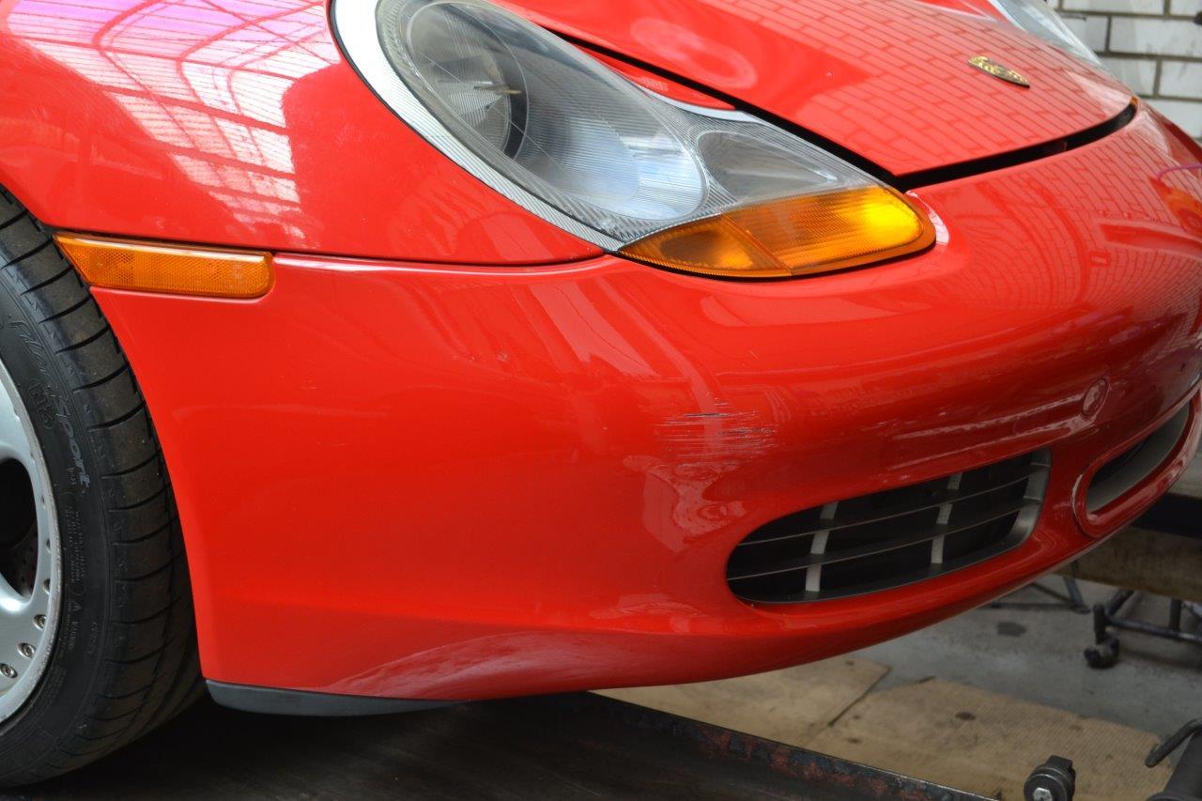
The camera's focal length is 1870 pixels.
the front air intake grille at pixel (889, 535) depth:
1.85 metres
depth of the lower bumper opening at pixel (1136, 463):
2.12 metres
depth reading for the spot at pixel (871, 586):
1.84 metres
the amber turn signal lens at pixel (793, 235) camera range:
1.77 metres
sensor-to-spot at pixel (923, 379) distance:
1.72 metres
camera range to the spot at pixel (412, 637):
1.81 metres
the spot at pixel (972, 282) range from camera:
1.76 metres
